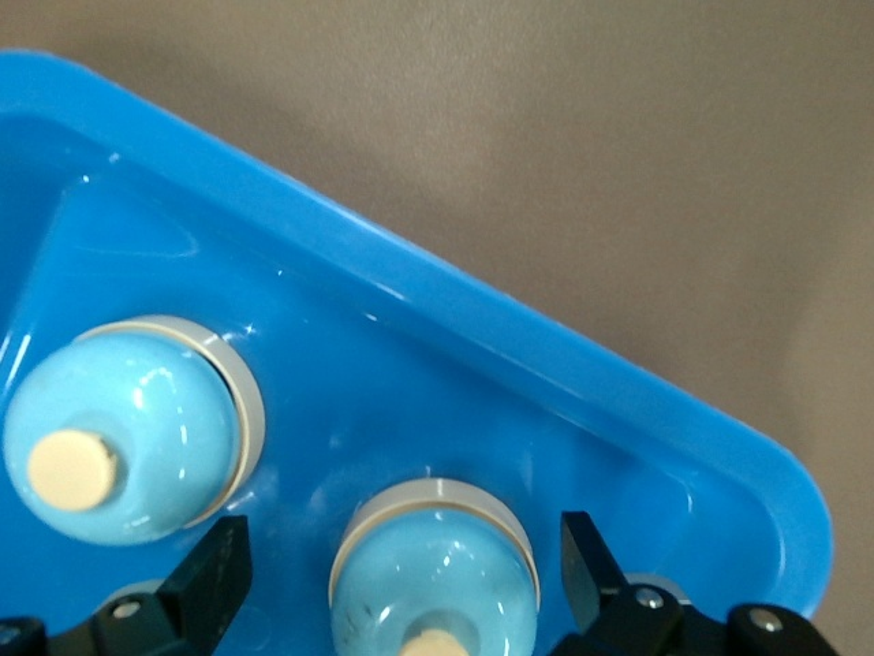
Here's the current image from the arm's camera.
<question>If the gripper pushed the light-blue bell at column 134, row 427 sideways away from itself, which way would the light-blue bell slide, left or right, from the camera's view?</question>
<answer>Left</answer>
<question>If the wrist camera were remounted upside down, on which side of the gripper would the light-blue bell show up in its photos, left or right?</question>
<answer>Right</answer>
